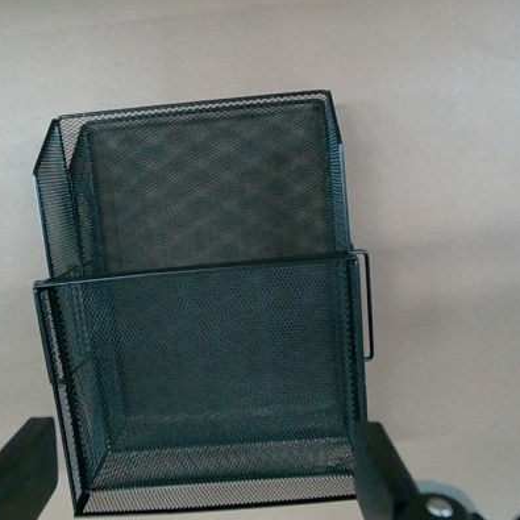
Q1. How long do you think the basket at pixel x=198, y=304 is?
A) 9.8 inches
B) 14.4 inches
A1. B

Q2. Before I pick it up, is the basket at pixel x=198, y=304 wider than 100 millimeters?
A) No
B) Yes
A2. B

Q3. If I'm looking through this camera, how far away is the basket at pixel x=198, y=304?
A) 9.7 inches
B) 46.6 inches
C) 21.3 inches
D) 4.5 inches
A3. C

